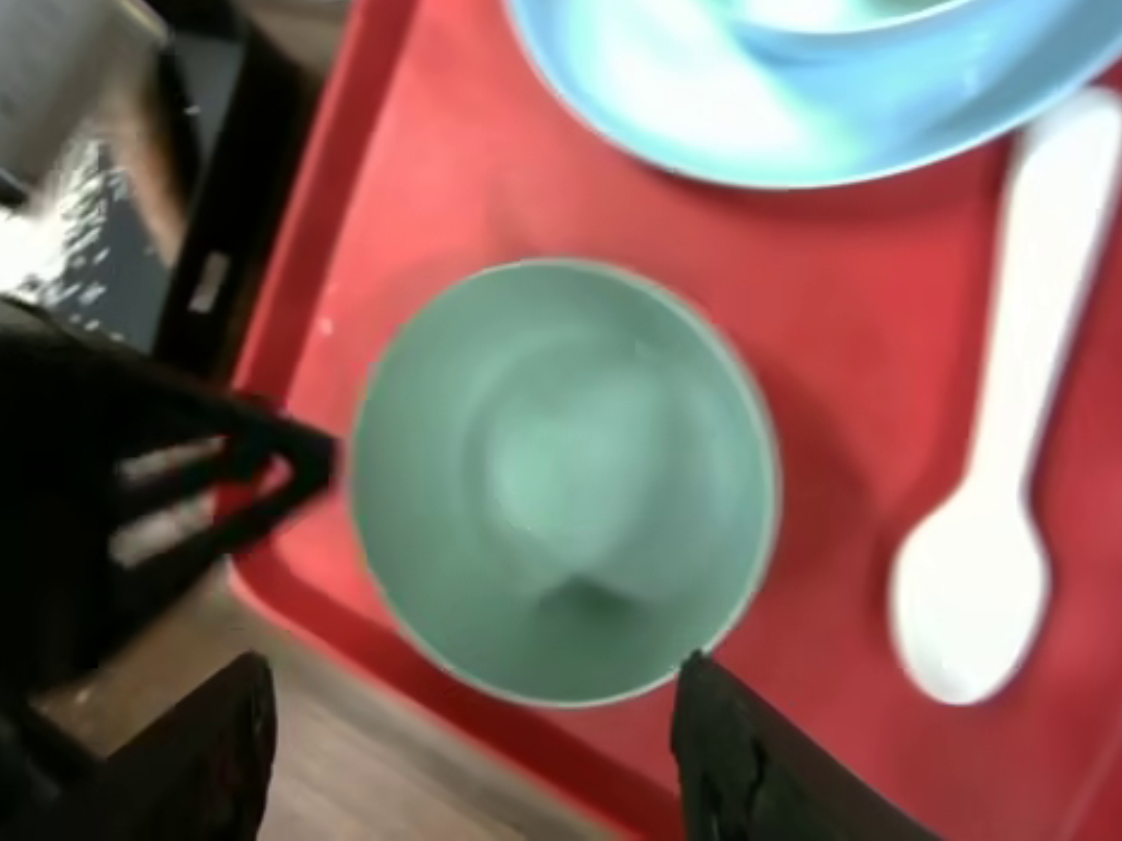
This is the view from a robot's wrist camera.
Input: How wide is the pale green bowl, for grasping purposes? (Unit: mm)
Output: 118 millimeters.
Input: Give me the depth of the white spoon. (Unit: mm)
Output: 197 millimeters.
